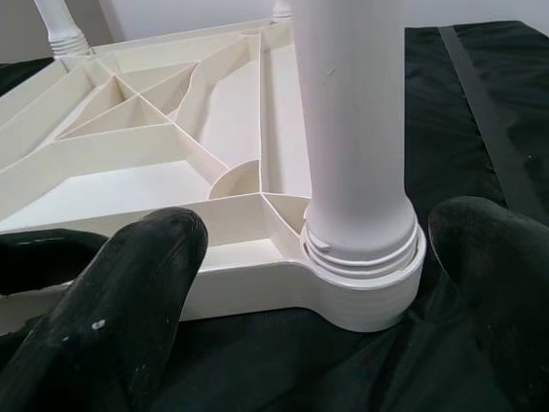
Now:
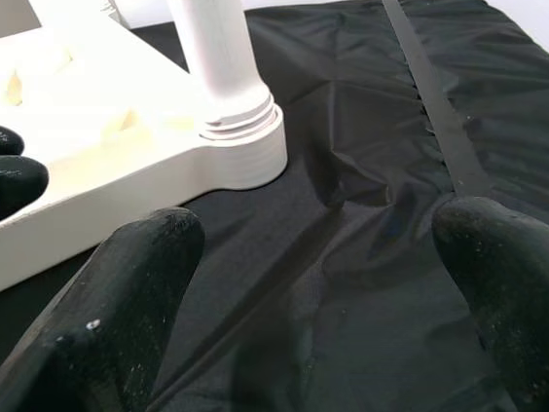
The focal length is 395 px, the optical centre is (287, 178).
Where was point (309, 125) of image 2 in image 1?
hidden
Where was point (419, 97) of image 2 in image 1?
[478, 133]
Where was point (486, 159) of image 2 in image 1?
[548, 201]
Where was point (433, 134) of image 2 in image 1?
[493, 172]
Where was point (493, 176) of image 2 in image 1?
out of view
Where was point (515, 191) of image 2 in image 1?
out of view
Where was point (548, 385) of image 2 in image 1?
on the gripper
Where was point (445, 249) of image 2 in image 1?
on the gripper
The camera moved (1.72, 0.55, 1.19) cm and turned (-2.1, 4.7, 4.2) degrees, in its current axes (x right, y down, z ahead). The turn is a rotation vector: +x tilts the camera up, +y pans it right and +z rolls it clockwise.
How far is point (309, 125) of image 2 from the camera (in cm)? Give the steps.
In image 1: hidden, so can't triangulate
Depth ≈ 26.5 cm
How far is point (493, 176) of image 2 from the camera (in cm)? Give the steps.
In image 1: out of view, so can't triangulate
Depth ≈ 20.7 cm
